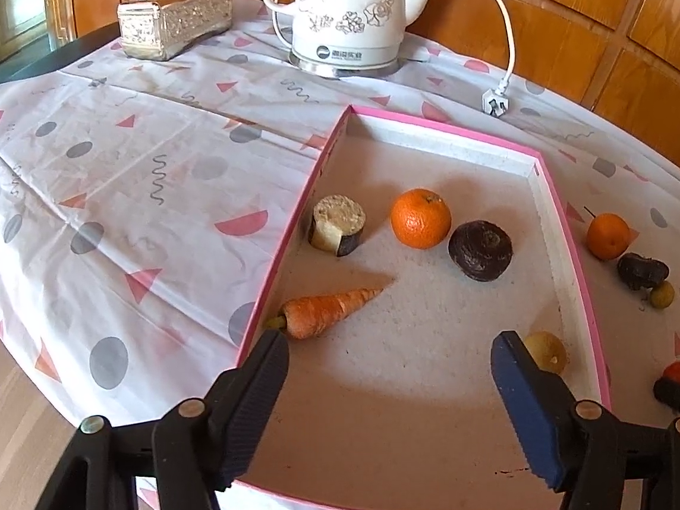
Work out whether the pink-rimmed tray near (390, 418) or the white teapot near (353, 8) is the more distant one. the white teapot
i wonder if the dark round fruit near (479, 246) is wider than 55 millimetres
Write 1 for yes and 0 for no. 0
